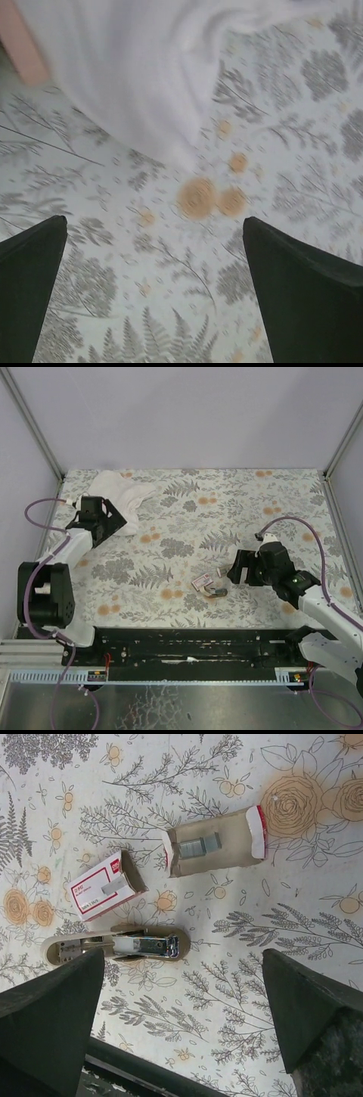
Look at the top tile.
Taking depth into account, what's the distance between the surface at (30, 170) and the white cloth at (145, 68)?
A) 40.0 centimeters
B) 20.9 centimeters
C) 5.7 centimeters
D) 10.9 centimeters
D)
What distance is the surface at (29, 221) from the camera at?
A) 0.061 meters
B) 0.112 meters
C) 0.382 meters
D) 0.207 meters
D)
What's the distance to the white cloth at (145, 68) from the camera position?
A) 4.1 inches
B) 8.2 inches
B)
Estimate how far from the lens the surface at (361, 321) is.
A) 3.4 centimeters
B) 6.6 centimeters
B)
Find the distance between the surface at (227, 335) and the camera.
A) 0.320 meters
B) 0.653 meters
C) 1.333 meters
A)
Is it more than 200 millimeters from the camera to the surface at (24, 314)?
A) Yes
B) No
B)
